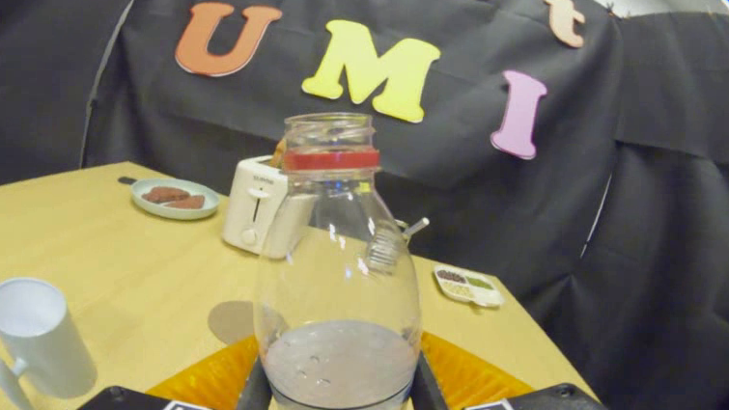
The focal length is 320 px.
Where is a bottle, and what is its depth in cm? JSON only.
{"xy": [336, 306], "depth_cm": 9.1}
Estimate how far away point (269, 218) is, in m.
0.498
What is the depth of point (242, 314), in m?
0.344
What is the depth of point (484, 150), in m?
0.819
